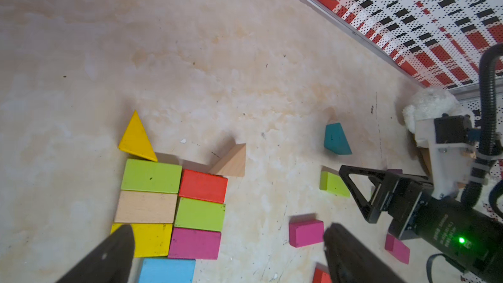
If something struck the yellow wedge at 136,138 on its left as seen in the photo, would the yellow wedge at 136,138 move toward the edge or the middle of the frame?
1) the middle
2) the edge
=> 1) the middle
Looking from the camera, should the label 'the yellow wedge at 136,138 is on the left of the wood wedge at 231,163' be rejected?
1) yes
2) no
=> 2) no
